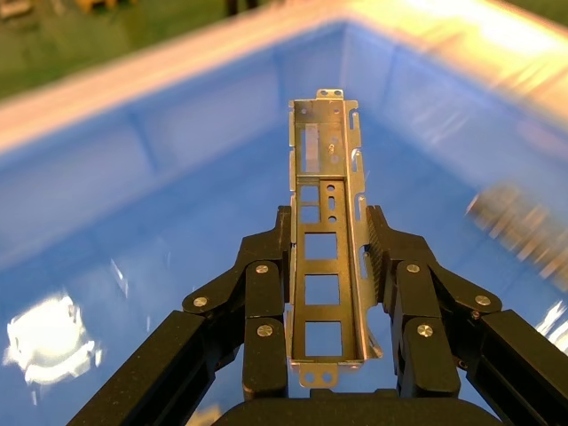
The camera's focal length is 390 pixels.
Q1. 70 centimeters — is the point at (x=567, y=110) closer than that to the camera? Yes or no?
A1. yes

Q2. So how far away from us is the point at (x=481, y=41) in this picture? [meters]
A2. 0.435 meters from the camera.

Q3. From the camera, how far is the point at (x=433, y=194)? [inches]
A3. Approximately 11.9 inches.

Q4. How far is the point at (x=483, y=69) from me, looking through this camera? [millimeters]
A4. The camera is 404 millimeters from the point at (x=483, y=69).

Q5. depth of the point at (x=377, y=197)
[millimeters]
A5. I'd say 305 millimeters.

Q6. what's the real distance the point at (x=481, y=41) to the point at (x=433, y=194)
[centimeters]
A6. Close to 25.3 centimeters.

